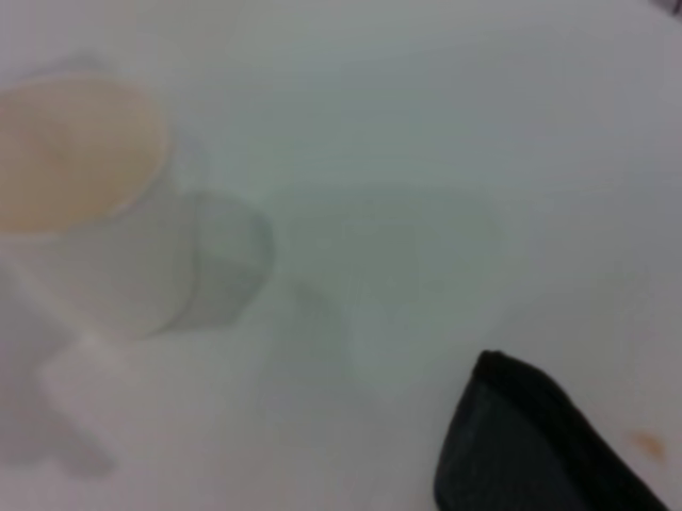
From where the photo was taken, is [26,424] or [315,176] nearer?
[26,424]

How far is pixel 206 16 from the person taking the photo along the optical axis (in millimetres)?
384

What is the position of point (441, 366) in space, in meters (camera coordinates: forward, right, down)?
(0.255, 0.037, 0.043)

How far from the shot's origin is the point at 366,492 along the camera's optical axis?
0.229m

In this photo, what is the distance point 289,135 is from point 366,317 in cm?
11.2

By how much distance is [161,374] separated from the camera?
258mm

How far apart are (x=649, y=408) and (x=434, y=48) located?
21.9 centimetres

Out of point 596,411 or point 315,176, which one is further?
point 315,176

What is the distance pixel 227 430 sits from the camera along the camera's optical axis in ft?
0.799

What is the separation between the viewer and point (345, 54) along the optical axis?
36.1cm

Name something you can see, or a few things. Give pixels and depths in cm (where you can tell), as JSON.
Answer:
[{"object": "rag", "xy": [533, 448]}, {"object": "small orange fleck", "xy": [647, 441], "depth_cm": 23.5}, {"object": "cup", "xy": [80, 203]}]

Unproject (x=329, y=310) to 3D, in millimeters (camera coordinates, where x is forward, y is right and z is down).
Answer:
(271, -8, 22)

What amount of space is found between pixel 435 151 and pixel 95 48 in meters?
0.206

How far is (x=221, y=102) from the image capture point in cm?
34.3

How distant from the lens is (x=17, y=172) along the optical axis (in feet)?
0.753

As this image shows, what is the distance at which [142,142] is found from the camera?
0.236 m

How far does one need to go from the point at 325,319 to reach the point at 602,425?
113mm
